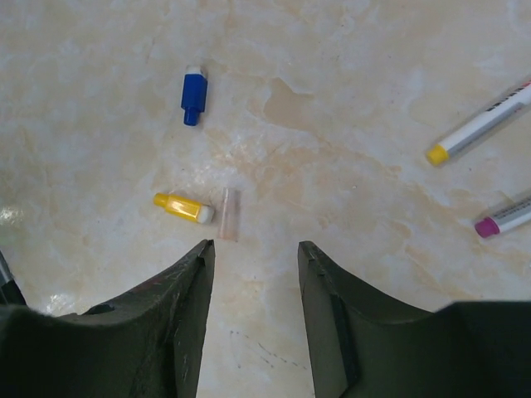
### Would the claim 'the yellow cap at x=437, y=155 sits to the left of the blue cap at x=194, y=87 from the camera's view' be accurate?
No.

### If the blue cap at x=194, y=87 and the yellow cap at x=437, y=155 were packed in a box in reverse order from how the photo shows them, which side would the yellow cap at x=437, y=155 be on, right or left?
Left.

